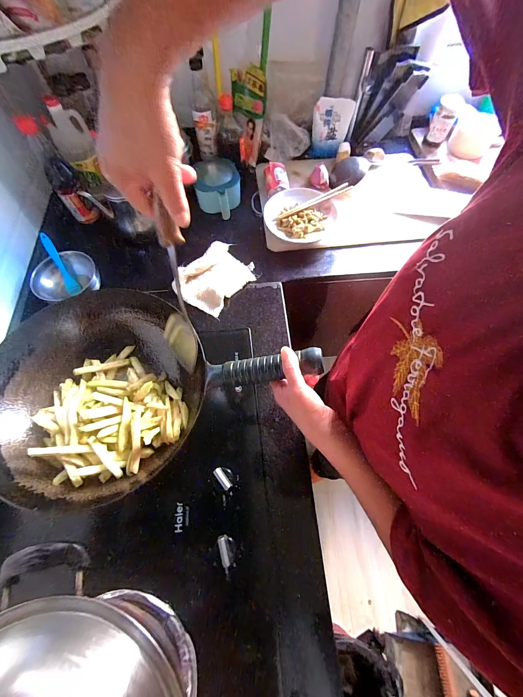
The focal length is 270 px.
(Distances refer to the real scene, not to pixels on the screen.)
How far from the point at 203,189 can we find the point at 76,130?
1.073 ft

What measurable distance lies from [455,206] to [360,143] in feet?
1.19

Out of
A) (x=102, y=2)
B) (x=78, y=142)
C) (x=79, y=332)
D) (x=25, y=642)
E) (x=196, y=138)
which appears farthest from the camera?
(x=196, y=138)

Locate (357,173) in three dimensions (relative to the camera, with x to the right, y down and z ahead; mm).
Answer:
(272, -497, 775)

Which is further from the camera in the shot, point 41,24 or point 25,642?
point 41,24

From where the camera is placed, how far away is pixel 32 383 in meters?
0.45

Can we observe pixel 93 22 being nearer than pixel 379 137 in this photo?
Yes

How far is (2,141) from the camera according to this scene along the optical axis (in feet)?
1.87

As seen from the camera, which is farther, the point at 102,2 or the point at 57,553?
the point at 102,2

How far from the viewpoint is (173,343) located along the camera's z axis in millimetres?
483

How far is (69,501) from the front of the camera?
1.175ft

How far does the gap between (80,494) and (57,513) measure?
3.0 centimetres

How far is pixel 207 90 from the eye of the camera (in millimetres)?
694

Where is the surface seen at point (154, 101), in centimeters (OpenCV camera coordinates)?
(-7.7, -17.8, 19.7)

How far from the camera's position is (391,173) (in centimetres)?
80.8

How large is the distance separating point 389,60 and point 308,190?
38.6 cm

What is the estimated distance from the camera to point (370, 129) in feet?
2.81

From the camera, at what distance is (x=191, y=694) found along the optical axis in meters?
0.37

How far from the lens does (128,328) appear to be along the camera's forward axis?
0.51 metres

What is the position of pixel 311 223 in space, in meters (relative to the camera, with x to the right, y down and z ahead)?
(0.130, -0.323, 0.710)

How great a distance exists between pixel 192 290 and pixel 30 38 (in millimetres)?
518

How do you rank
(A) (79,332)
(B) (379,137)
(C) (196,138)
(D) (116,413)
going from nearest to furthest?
1. (D) (116,413)
2. (A) (79,332)
3. (C) (196,138)
4. (B) (379,137)

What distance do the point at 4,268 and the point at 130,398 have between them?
1.799 feet
